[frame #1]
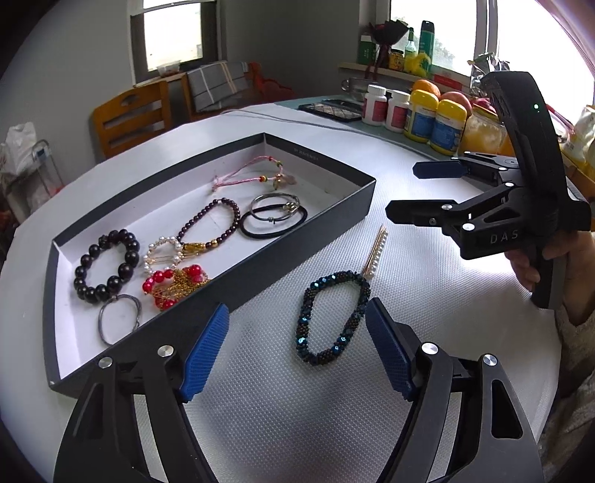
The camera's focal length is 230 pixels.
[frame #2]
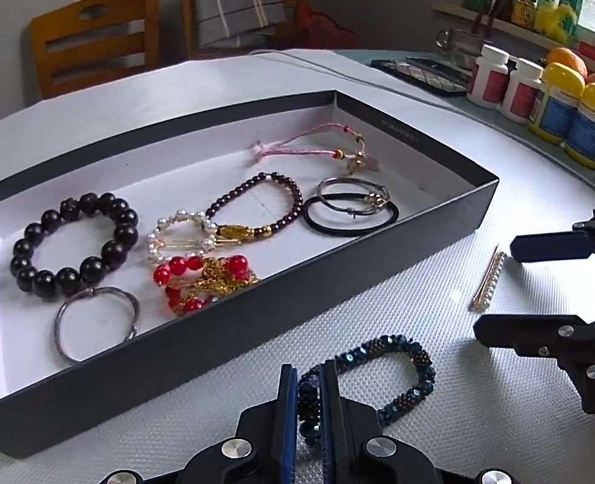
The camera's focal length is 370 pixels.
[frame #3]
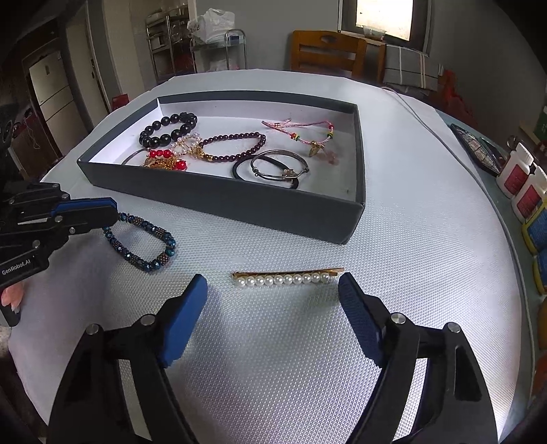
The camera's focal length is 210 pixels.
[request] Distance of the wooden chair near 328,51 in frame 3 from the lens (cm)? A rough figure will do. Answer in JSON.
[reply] {"value_cm": 83}
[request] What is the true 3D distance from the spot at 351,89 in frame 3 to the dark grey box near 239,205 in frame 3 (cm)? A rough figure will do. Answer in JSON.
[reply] {"value_cm": 41}
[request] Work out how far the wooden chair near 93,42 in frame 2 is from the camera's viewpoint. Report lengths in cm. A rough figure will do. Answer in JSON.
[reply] {"value_cm": 91}
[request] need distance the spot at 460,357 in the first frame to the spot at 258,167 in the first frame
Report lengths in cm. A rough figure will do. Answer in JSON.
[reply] {"value_cm": 29}
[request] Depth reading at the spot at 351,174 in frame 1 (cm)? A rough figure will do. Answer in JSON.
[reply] {"value_cm": 20}
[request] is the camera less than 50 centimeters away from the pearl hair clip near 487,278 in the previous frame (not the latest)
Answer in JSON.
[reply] {"value": true}
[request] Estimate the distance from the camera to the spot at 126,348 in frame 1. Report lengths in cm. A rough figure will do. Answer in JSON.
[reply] {"value_cm": 9}
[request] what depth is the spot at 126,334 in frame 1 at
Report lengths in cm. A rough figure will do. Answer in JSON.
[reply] {"value_cm": 12}
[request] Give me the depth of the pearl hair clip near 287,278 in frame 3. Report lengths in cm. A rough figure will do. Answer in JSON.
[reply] {"value_cm": 12}
